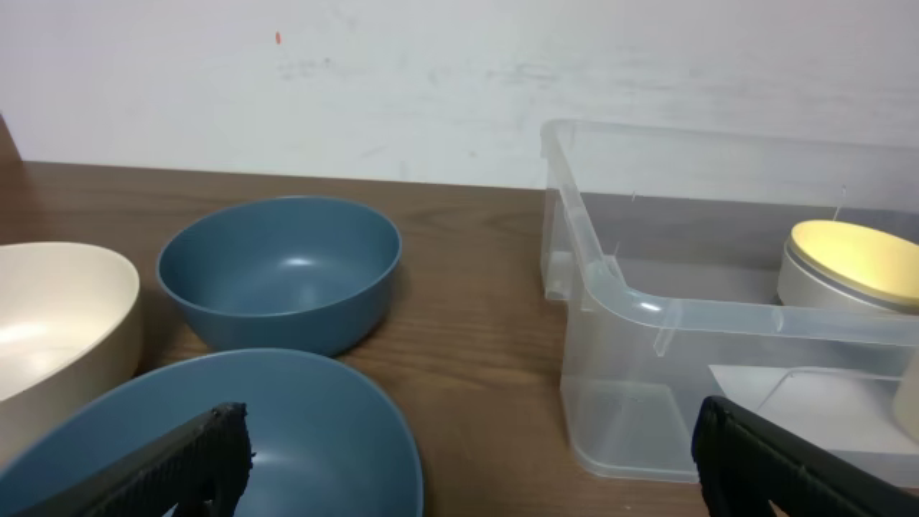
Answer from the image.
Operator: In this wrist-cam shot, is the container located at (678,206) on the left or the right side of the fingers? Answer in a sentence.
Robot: The container located at (678,206) is positioned to the gripper's right.
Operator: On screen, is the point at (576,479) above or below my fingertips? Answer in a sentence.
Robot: The point at (576,479) appears below the fingertips in the shot.
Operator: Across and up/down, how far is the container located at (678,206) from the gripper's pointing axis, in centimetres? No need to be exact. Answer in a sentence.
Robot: The in-plane displacement from the gripper axis to the container located at (678,206) amounts to 20 centimetres to the right and 8 centimetres down.
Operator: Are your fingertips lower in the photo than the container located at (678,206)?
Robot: Yes.
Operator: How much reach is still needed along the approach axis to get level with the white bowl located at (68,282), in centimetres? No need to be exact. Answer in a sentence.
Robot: The forward distance from the fingertips along the approach axis to the white bowl located at (68,282) is 22 centimetres.
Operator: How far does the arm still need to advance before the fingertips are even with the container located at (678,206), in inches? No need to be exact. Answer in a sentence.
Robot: The axial distance from the jaws to the container located at (678,206) is 14 inches.
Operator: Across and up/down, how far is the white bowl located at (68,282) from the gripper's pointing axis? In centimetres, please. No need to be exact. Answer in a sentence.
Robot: To line the gripper up with the white bowl located at (68,282) in its own frame, it should move 28 centimetres to the left and 9 centimetres down.
